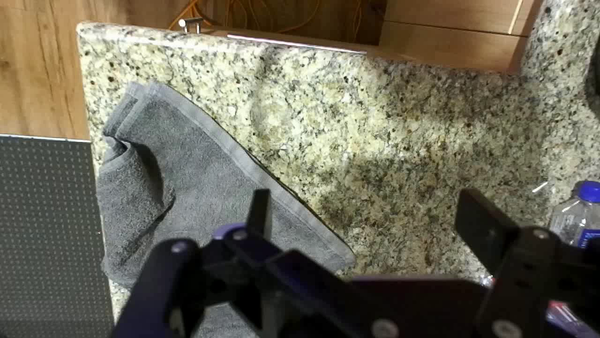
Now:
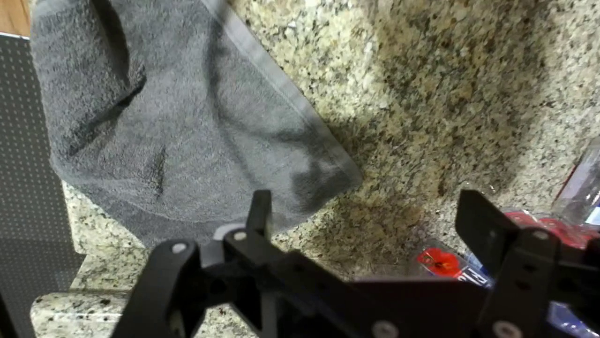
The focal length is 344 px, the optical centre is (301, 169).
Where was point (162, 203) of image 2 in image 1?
hidden
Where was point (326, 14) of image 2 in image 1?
[308, 137]
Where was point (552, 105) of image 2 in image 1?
[509, 183]
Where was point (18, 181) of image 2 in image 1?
[57, 264]
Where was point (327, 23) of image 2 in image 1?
[310, 144]
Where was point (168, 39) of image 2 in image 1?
[191, 169]
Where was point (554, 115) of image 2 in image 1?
[513, 191]
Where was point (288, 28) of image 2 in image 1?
[280, 150]
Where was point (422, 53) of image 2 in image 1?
[389, 156]
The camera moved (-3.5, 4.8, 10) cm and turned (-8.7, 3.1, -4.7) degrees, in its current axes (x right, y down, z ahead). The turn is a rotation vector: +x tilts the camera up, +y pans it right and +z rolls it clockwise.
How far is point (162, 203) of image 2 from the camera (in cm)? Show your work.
In image 1: hidden, so can't triangulate
Depth ≈ 43.2 cm
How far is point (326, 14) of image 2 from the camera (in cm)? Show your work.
In image 1: (308, 137)
Lens distortion: small
Without the rotation = (308, 137) rotated by (8.7, -3.1, 4.7) degrees = (294, 83)
Disparity in y = 83 − 14 = 69 px
Pixels from centre = 83 − 169 = -86 px
Depth = (focal length × move down − pixels from centre × move ahead) ÷ disparity = (344 × 4.8 − (-86) × 10) ÷ 69 = (1651.2 − (-860)) ÷ 69 = 2511.2 ÷ 69 = 36.4 cm
